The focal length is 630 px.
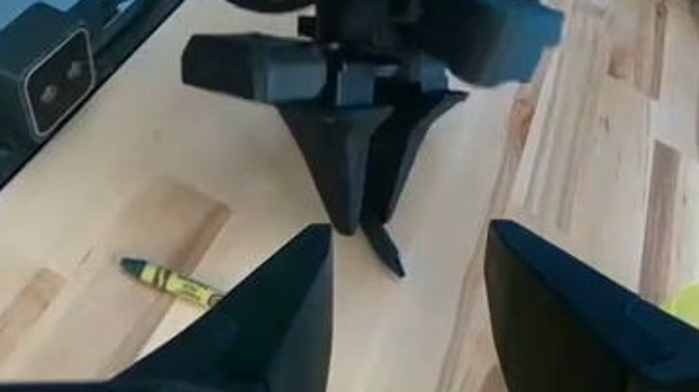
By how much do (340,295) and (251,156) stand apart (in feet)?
0.288

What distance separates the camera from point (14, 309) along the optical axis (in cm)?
26.6

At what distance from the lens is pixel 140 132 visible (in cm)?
32.3

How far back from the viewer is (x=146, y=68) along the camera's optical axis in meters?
0.343

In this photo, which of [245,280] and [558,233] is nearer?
[245,280]

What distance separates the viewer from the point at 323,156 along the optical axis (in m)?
0.301

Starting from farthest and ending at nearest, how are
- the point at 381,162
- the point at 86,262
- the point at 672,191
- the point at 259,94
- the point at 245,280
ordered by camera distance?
the point at 672,191
the point at 381,162
the point at 86,262
the point at 259,94
the point at 245,280

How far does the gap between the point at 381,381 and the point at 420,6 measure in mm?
170

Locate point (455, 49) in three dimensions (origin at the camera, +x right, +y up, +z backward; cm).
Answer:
(4.3, 6.0, -25.4)

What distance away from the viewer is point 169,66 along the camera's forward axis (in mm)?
348

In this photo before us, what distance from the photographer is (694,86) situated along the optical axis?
48.4 cm

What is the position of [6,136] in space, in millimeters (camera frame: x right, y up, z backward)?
(-161, 28, -292)

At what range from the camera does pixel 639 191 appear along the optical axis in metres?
0.408

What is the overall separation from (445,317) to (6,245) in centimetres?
20.8

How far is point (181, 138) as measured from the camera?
32.9 cm

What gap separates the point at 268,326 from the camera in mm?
69

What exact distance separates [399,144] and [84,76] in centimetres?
15.9

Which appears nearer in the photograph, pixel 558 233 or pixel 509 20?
pixel 509 20

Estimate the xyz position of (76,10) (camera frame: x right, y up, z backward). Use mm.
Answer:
(-130, 88, -292)

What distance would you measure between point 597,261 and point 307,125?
194 mm

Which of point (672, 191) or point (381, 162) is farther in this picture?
point (672, 191)

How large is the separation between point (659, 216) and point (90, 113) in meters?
0.345

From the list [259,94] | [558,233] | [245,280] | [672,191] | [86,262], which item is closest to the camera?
[245,280]
